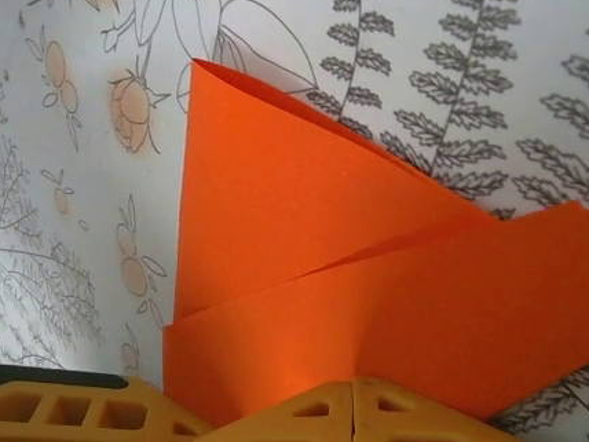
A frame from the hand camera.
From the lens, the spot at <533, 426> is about 71 mm away.
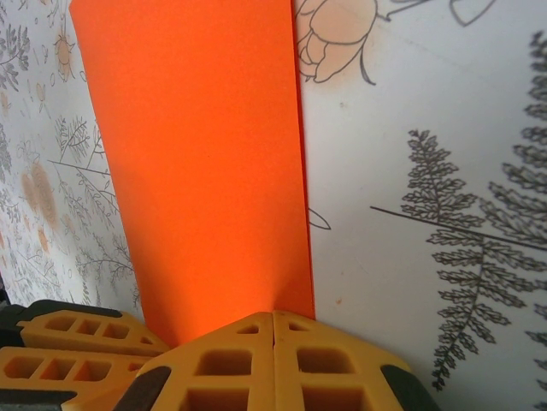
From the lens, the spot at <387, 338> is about 70 mm away.
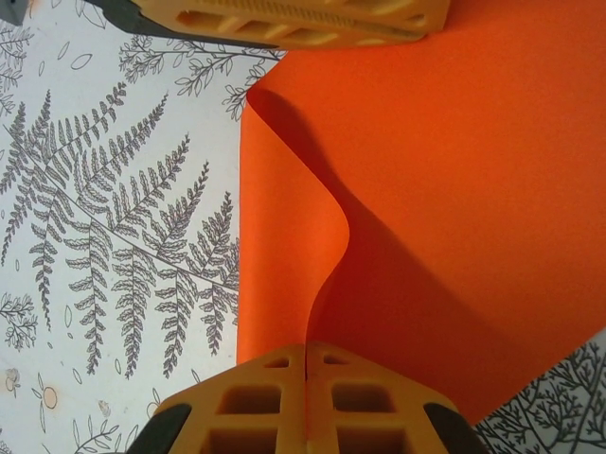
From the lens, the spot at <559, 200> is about 71 mm away.
